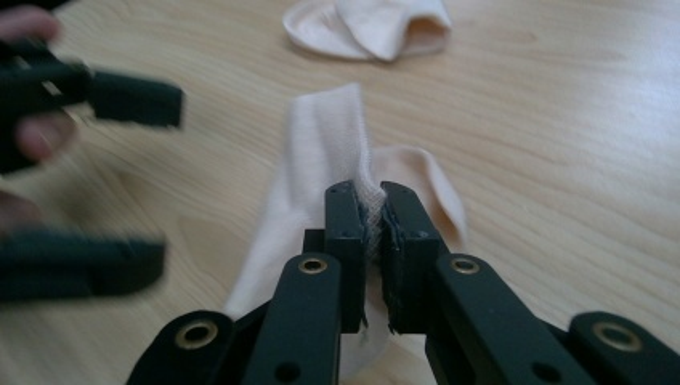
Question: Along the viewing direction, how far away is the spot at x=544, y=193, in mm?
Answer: 160 mm.

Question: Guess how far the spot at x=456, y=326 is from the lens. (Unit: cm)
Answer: 5.9 cm.

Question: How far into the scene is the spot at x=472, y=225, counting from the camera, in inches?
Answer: 6.1 in.

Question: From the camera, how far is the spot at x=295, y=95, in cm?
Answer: 22.4 cm.

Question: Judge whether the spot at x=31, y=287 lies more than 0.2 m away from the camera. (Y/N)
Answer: N.

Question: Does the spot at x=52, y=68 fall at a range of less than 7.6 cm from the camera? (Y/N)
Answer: N.

